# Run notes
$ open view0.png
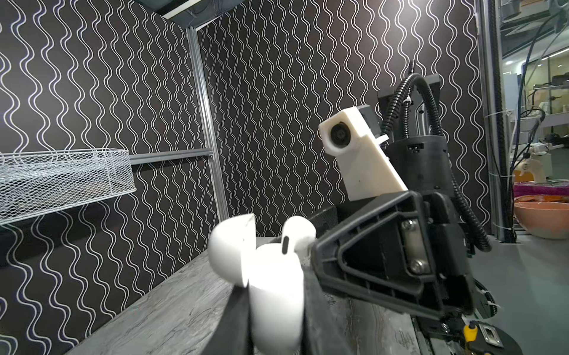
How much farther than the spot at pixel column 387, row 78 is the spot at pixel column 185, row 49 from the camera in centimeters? 26.0 centimetres.
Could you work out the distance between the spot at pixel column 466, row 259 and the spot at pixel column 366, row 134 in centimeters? 9.5 centimetres.
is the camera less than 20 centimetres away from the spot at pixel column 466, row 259 Yes.
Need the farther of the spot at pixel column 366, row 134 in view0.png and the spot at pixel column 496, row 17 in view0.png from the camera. The spot at pixel column 496, row 17 in view0.png.
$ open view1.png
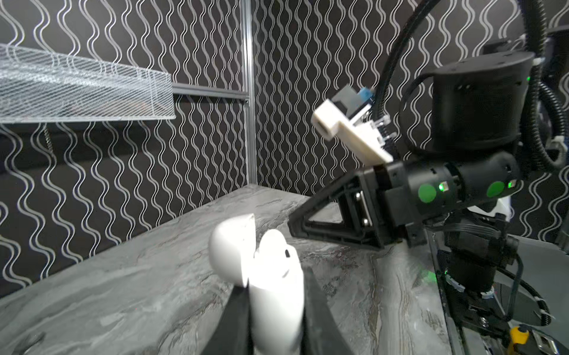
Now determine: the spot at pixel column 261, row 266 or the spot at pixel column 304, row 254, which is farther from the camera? The spot at pixel column 304, row 254.
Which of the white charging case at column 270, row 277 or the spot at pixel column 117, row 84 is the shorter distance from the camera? The white charging case at column 270, row 277.
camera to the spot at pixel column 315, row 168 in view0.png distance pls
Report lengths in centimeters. 79.7 centimetres.
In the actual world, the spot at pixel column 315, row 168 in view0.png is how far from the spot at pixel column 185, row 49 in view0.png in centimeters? 78.0 centimetres.
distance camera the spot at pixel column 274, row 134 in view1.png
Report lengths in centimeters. 93.1 centimetres.
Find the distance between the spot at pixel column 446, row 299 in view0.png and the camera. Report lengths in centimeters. 12.1 centimetres.
